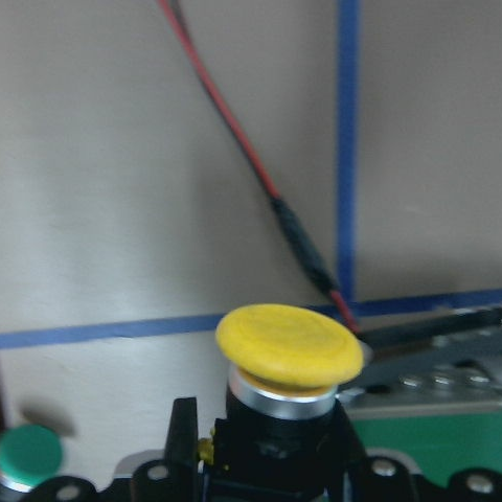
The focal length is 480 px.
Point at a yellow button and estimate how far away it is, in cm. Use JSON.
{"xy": [290, 345], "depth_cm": 12.4}
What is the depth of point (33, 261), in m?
0.257
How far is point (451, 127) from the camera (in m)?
0.239
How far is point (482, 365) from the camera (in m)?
0.222
